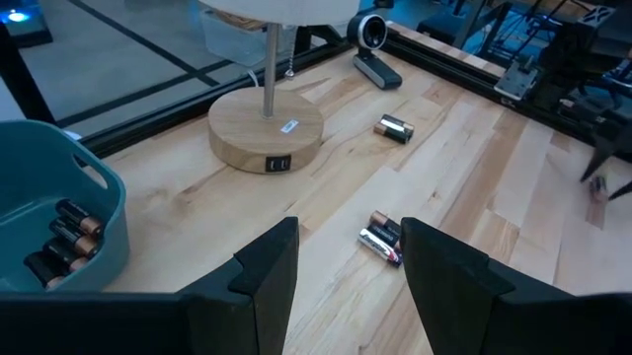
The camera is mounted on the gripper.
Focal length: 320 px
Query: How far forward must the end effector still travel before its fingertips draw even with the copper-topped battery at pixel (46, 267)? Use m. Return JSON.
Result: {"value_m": 0.104}
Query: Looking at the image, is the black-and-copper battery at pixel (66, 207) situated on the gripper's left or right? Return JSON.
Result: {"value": "left"}
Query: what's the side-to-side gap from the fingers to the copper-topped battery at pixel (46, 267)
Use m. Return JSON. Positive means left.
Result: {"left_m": 0.215}
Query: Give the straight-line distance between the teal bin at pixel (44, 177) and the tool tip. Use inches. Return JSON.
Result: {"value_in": 11.7}
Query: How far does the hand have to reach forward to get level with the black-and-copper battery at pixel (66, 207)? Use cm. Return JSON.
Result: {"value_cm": 15.0}
